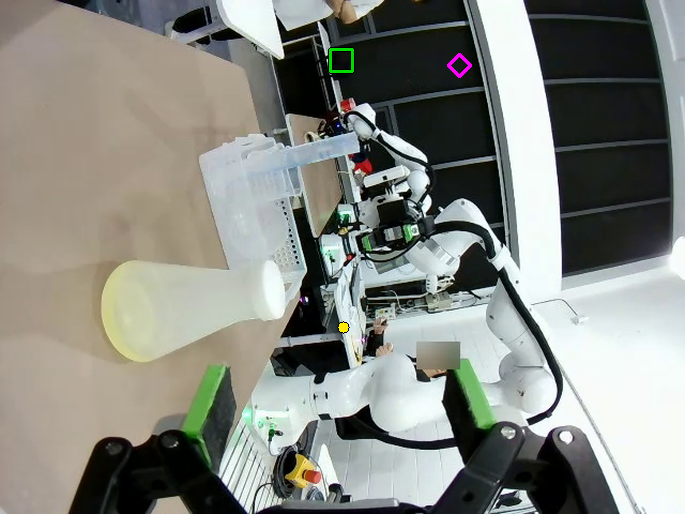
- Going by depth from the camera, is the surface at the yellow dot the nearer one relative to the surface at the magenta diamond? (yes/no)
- Yes
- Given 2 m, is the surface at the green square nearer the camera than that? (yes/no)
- No
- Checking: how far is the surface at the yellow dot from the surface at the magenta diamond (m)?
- 3.46 m
